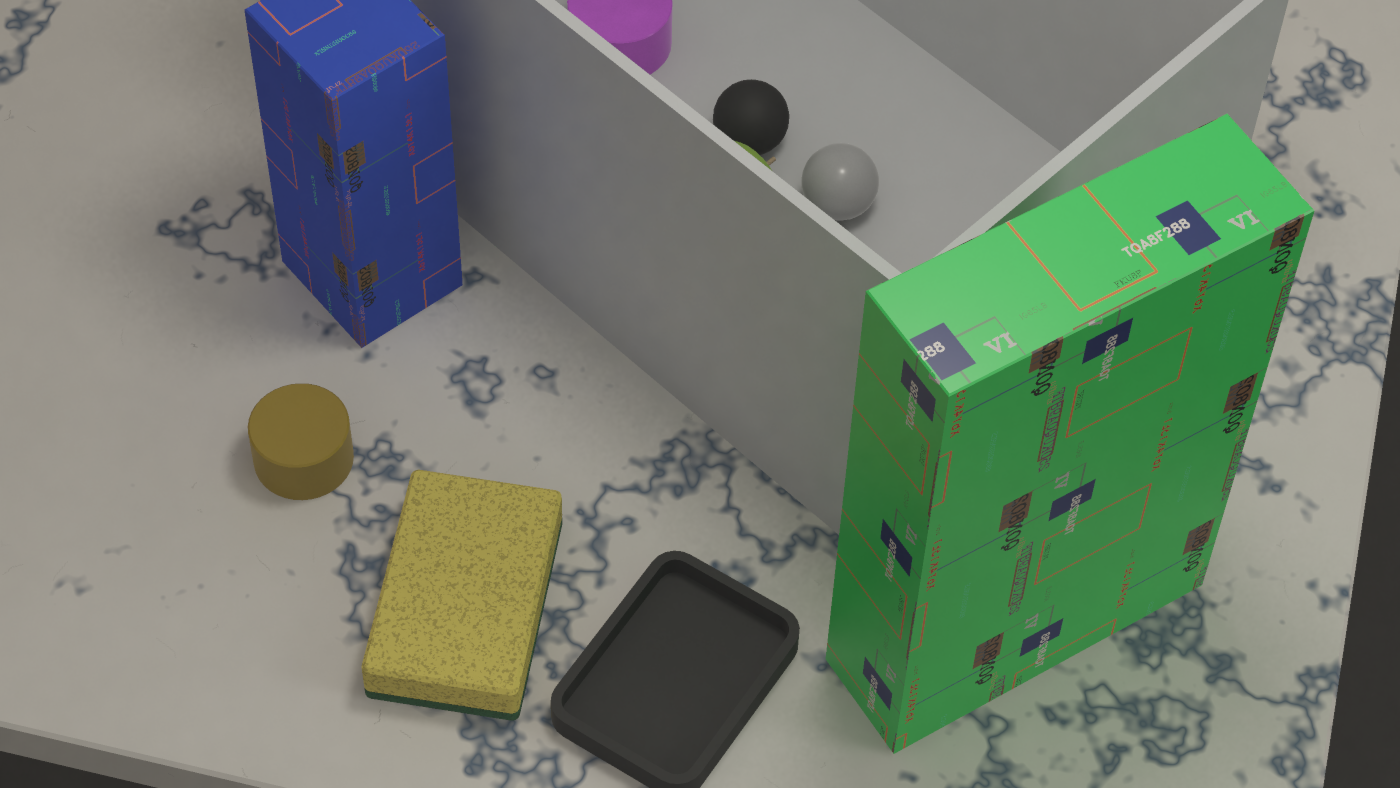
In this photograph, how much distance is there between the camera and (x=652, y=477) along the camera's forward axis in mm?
1524

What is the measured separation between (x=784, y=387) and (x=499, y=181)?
0.20m

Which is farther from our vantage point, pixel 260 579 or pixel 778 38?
pixel 778 38

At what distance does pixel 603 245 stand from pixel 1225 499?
1.053 feet

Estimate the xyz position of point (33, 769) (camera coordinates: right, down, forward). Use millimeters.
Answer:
(-458, 258, 2146)

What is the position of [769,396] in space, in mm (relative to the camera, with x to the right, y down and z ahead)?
(33, 1, 1472)

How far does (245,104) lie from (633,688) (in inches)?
16.07

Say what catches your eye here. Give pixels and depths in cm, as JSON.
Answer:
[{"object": "cylinder", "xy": [301, 441], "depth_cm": 149.4}, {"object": "sponge", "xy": [463, 595], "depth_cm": 145.3}]

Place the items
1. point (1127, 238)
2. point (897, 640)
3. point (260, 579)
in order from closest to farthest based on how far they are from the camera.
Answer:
point (1127, 238) → point (897, 640) → point (260, 579)

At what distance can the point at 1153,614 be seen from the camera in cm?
148.6

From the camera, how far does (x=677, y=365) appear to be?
1526 millimetres

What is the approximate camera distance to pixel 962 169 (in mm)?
1632

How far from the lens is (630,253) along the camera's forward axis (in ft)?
4.89

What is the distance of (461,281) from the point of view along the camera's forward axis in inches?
62.30

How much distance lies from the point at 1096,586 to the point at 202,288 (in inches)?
19.01

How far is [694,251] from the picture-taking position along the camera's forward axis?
1.44 m

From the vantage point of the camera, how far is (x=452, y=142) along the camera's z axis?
1490 mm

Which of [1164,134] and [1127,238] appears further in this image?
[1164,134]
